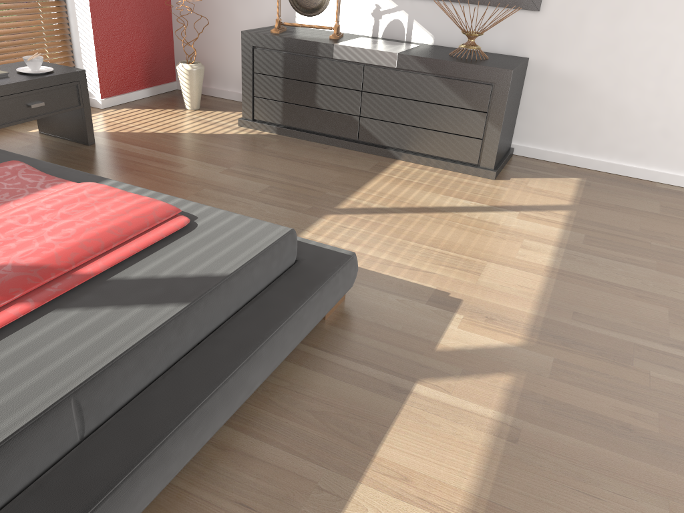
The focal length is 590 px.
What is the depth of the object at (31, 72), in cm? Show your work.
Opposite edges: (16, 70), (53, 69)
Real size ≈ 19.9 cm
Apparent size = √((53 - 16)² + (70 - 69)²) = 37 px
Distance from the camera = focal length · real size / apparent size = 590 · 19.9 / 37 = 317.3 cm
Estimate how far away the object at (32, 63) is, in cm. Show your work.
Opposite edges: (22, 59), (43, 59)
Real size ≈ 10.9 cm
Apparent size = 43 - 22 = 21 px
Distance from the camera = focal length · real size / apparent size = 590 · 10.9 / 21 = 306.2 cm
